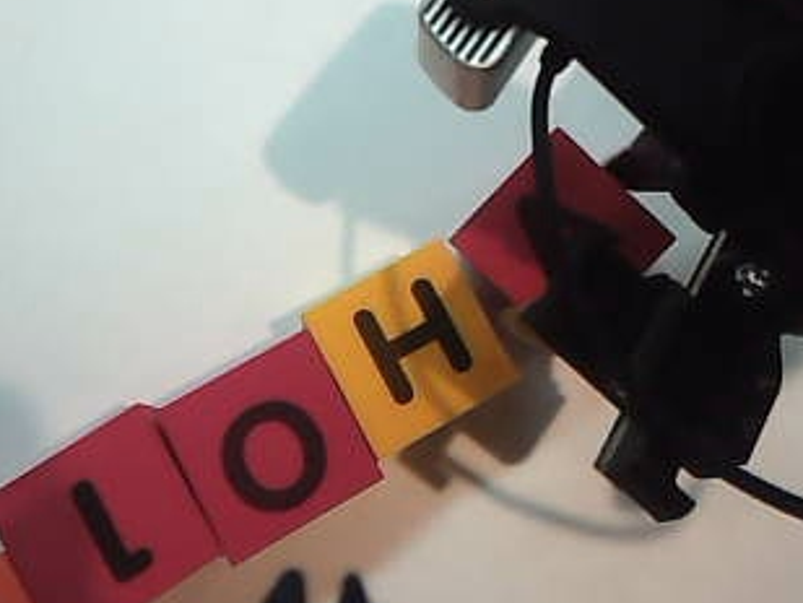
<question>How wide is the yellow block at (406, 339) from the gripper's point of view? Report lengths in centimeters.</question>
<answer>roughly 4.9 cm</answer>
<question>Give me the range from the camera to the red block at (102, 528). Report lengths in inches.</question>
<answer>The red block at (102, 528) sits about 13.5 in away.</answer>
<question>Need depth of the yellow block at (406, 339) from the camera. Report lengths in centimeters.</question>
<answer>About 36.3 cm from the camera.</answer>
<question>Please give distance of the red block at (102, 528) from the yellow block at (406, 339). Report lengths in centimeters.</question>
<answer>10.3 cm or so.</answer>
